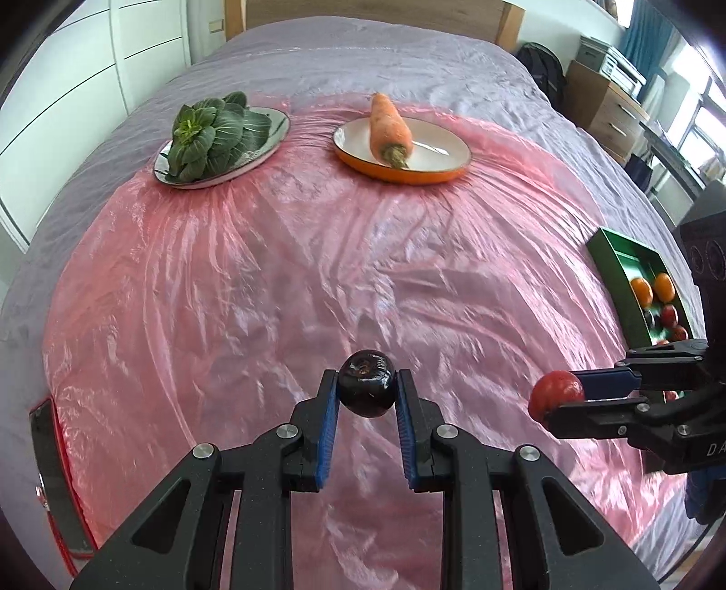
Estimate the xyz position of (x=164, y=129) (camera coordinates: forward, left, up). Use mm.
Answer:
(314, 345, 308)

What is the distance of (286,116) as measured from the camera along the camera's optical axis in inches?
12.02

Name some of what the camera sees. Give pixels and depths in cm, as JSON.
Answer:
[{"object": "orange-rimmed plate", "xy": [435, 150], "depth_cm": 31.2}, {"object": "pink plastic sheet", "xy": [272, 272], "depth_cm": 19.8}, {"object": "carrot", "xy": [389, 129], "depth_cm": 25.3}, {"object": "bok choy", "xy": [213, 134], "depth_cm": 21.5}, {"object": "dark plum", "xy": [366, 384], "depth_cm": 10.5}, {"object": "silver plate", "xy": [276, 132], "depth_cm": 28.9}]

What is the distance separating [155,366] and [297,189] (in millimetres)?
201

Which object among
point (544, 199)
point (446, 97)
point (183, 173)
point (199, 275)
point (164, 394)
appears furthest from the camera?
point (446, 97)

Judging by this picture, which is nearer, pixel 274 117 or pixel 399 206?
pixel 399 206

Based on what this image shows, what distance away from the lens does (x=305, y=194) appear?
24.6 centimetres

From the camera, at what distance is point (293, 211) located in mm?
232

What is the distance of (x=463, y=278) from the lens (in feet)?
0.665

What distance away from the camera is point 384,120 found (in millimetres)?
267

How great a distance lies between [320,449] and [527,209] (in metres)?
0.315

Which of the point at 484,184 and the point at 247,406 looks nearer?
the point at 247,406

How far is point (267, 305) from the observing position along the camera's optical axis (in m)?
0.184

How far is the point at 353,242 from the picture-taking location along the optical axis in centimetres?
21.9

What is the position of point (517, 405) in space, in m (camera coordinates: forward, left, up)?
(0.161, -0.106, -0.067)

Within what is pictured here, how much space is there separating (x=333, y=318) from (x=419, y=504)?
0.430 feet

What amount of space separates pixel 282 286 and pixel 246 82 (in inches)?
22.47

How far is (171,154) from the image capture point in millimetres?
221
